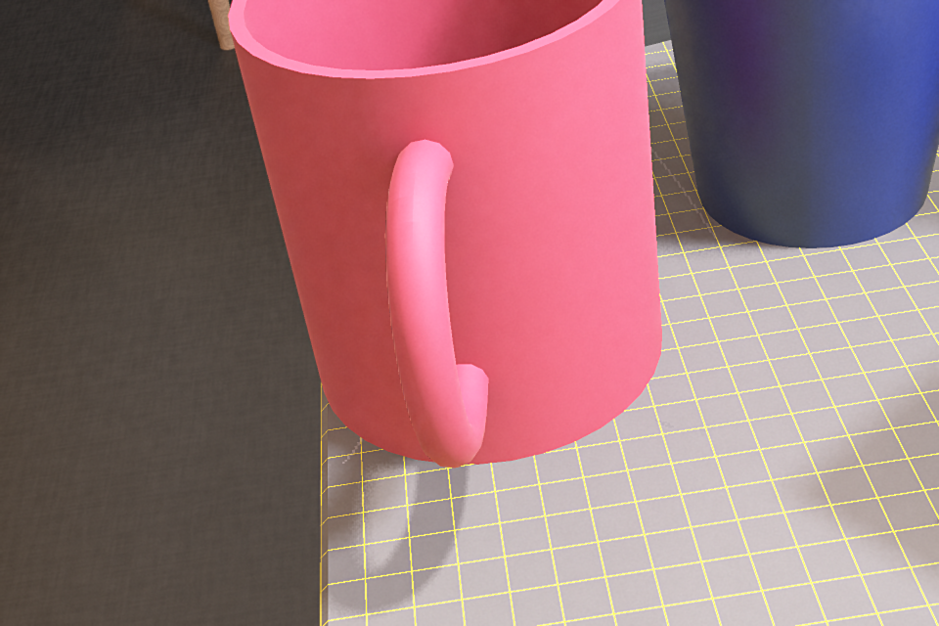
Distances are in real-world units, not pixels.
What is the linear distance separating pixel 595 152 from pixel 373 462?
86mm

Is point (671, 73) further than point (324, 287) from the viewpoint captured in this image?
Yes

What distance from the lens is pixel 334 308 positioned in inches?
10.92

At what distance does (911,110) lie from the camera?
1.021ft

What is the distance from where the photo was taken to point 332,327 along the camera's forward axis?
0.283m

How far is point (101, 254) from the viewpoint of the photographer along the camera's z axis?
1.589m

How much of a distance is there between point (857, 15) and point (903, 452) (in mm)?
93

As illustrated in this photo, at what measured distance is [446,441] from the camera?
23.8 centimetres

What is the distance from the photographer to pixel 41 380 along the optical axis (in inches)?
55.33

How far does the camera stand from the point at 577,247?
26.4 centimetres

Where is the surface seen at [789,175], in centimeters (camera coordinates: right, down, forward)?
(7.6, -3.3, 32.1)

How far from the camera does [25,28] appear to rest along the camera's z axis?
2.170 meters

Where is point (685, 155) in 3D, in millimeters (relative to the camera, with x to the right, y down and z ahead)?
(60, -44, 378)

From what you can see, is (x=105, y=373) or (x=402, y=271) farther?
(x=105, y=373)

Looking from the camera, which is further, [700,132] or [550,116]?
[700,132]

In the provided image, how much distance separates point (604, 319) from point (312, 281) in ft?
0.199

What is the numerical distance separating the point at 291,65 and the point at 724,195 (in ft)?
0.445
